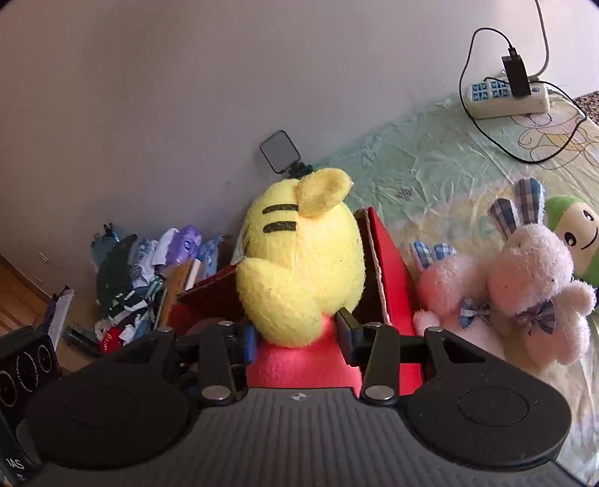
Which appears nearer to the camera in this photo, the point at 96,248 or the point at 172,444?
the point at 172,444

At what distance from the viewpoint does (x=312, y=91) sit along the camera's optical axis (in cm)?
53.4

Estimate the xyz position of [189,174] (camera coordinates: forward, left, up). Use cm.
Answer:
(71.3, 30.8, 19.0)

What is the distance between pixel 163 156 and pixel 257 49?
38.9cm

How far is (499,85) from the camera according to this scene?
14.04 inches

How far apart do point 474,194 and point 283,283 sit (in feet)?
1.089

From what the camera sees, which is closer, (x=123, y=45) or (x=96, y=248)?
(x=123, y=45)

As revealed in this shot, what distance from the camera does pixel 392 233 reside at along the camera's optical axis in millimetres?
383

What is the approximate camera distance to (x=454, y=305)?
20.5 centimetres

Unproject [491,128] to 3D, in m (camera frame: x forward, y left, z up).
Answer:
(0.368, -0.326, 0.196)

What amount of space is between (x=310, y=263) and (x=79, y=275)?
1.695 metres

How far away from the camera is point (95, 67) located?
46.2 cm

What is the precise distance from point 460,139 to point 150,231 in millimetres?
957

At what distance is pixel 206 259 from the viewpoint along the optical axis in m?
0.722

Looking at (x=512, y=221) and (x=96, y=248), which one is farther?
(x=96, y=248)

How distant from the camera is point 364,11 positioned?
0.389 metres

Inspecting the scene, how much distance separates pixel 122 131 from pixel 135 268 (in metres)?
0.394

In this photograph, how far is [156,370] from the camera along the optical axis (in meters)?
0.060

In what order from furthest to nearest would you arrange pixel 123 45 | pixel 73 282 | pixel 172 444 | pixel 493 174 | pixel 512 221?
pixel 73 282 > pixel 123 45 > pixel 493 174 > pixel 512 221 > pixel 172 444

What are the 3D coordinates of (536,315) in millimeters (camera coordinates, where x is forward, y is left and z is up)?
(154, -183, -57)

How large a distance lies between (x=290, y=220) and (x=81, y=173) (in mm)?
981

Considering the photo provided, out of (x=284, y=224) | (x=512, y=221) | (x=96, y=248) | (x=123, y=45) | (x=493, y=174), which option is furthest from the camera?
(x=96, y=248)

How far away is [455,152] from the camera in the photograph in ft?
1.298
